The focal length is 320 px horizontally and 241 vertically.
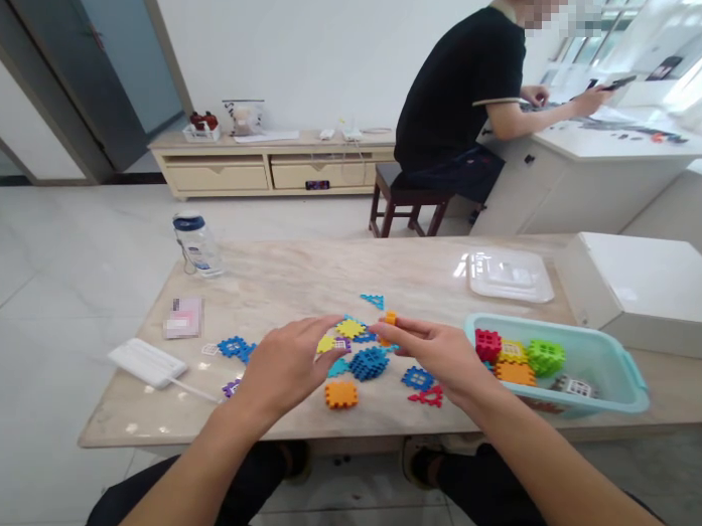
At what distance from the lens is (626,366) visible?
0.504 metres

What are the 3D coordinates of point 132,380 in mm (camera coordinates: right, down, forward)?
(-406, 288, 528)

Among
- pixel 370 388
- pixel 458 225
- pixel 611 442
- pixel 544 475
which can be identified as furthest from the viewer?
pixel 458 225

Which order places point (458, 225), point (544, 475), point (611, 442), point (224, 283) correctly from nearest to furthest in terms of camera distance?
point (544, 475)
point (224, 283)
point (611, 442)
point (458, 225)

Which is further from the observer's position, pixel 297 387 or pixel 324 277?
pixel 324 277

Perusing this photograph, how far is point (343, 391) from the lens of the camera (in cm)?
51.6

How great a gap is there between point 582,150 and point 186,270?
1152 millimetres

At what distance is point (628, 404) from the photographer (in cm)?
45.4

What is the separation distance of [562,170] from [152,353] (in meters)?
1.234

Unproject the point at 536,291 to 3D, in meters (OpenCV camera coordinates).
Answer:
(0.455, 0.098, 0.824)

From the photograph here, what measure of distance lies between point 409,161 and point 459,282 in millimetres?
816

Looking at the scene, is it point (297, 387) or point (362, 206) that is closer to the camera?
point (297, 387)

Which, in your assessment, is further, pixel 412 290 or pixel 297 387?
pixel 412 290

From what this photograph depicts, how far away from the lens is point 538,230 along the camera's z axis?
3.683 feet

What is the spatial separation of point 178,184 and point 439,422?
2.102 m

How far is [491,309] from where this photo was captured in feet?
2.529

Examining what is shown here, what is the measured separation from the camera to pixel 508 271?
0.883 m

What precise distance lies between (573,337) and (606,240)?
1.384 ft

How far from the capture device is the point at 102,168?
2.209 meters

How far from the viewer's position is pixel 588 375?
0.558 metres

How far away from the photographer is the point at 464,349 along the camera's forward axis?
34.2 centimetres

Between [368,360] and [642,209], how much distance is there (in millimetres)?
1117

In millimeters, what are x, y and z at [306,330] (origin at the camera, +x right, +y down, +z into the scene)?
(-51, 99, 339)
